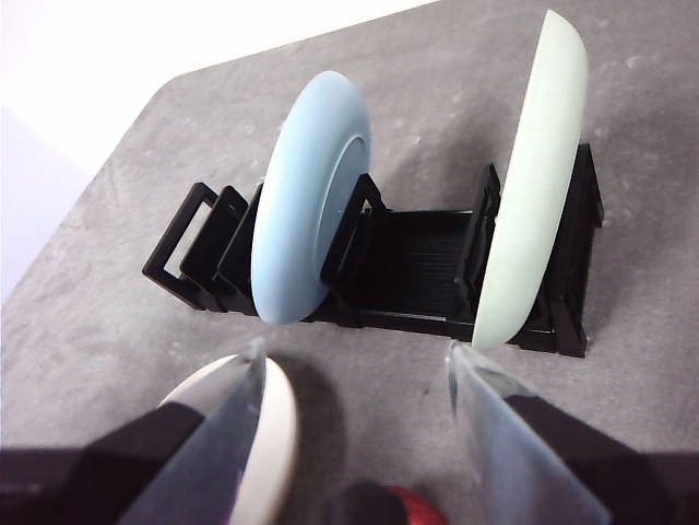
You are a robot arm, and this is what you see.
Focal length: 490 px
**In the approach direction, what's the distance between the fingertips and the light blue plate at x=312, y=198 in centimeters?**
The gripper's remaining advance to be level with the light blue plate at x=312, y=198 is 19.0 cm.

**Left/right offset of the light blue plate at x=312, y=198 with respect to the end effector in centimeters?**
Measured sideways from the fingers, the position of the light blue plate at x=312, y=198 is 2.8 cm to the left.

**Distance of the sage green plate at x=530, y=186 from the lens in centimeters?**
The estimated depth of the sage green plate at x=530, y=186 from the camera is 21.4 cm.

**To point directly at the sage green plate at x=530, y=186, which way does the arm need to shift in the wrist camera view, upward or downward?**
Pointing the TCP at the sage green plate at x=530, y=186 means moving it in the image up.

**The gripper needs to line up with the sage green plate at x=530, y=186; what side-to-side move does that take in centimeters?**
Relative to the jaws, the side-to-side position of the sage green plate at x=530, y=186 is 7.5 cm to the right.

